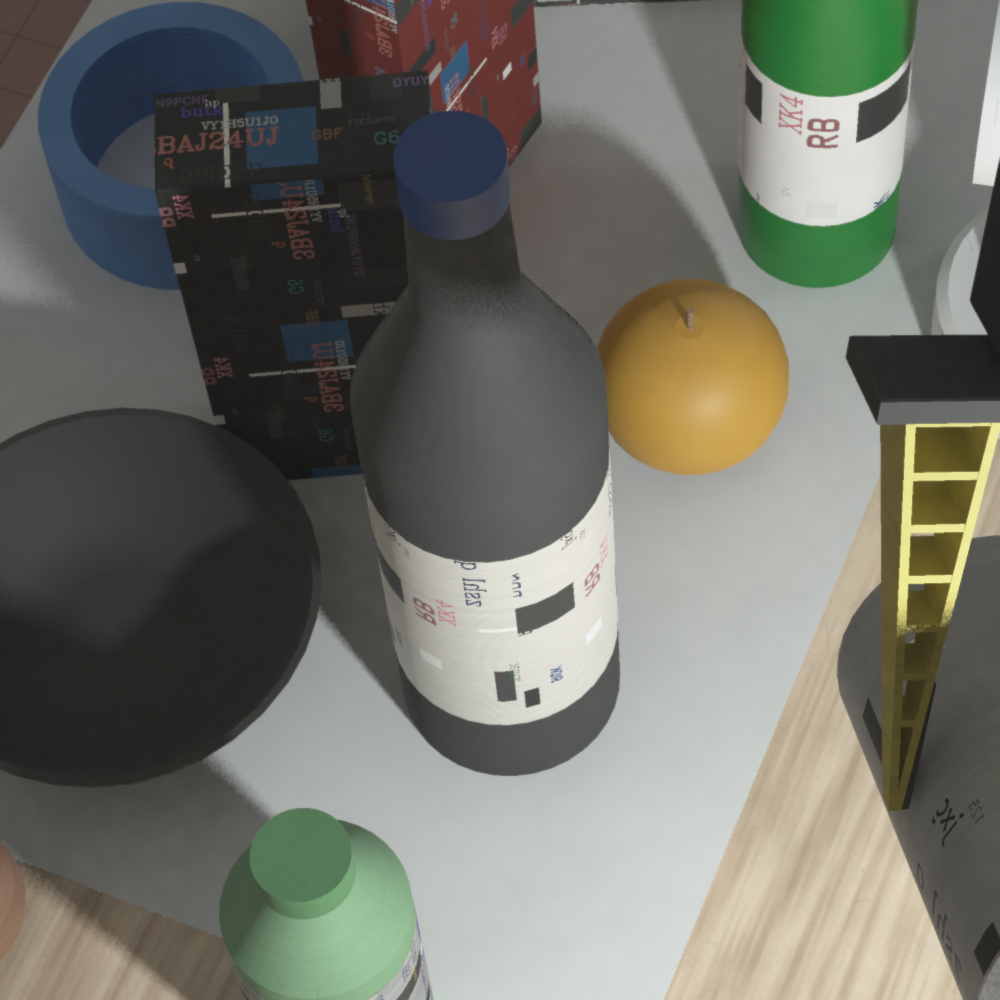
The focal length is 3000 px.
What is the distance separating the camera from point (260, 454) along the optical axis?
3.440 ft

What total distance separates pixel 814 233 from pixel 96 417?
26.8 centimetres

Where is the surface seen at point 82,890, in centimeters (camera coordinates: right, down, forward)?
(-14.1, 13.2, 101.7)

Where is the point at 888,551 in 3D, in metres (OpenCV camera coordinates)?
(0.080, 0.011, 0.615)

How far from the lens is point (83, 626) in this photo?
41.85 inches

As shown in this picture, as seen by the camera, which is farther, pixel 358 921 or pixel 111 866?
pixel 111 866

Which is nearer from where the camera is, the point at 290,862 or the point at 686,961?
the point at 290,862

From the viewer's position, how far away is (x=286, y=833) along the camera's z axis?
881 mm

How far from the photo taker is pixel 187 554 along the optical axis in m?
1.074

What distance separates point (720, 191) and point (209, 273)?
0.823 ft

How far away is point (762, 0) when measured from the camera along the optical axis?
1.007 meters

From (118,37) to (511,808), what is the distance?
33.9 centimetres

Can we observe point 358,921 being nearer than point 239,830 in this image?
Yes

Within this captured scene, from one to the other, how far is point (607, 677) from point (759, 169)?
19.9 centimetres

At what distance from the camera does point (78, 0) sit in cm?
200.8

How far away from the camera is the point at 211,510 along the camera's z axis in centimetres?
106.9

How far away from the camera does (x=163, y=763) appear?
1.013 meters
